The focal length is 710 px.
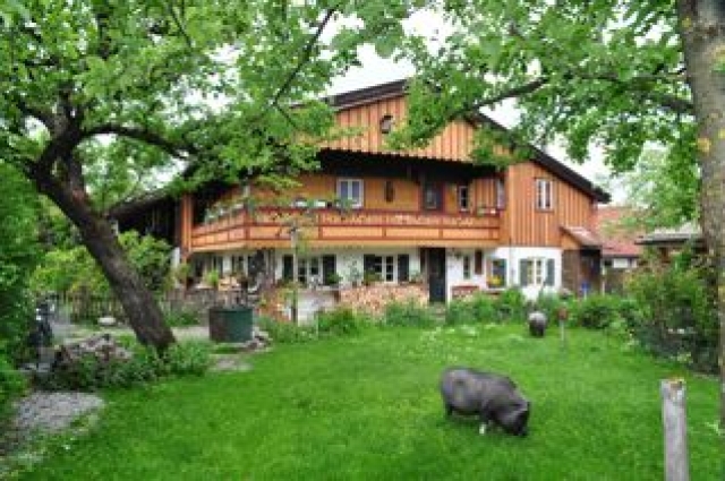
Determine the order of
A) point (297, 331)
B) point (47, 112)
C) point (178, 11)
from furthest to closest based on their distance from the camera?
point (297, 331), point (47, 112), point (178, 11)

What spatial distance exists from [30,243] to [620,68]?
8011 millimetres

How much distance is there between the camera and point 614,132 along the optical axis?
27.0 ft

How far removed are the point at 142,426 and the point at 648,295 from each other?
41.2 ft

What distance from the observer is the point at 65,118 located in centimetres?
1315

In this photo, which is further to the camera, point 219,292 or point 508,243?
point 508,243

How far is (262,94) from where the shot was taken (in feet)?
22.0

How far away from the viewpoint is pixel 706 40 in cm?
364

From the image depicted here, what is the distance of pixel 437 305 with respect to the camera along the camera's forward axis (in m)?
29.9

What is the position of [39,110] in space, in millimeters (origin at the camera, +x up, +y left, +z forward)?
(2311, 5738, 12617)

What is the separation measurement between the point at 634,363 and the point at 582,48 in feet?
43.5

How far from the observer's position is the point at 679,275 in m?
16.7

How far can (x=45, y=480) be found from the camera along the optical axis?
7.98 metres

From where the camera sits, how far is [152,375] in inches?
550

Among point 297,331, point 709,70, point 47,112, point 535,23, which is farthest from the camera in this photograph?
point 297,331

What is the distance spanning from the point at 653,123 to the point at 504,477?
434 centimetres

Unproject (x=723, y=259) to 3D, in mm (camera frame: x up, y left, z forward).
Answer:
(-97, -1812, 3572)

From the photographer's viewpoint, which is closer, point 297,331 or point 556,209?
point 297,331

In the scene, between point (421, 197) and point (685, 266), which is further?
point (421, 197)

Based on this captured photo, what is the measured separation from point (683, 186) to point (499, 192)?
26619 mm

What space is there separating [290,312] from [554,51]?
20898 mm

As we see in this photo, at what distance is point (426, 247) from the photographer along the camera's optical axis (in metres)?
31.3

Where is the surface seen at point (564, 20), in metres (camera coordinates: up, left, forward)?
(1.51, -1.39, 4.90)
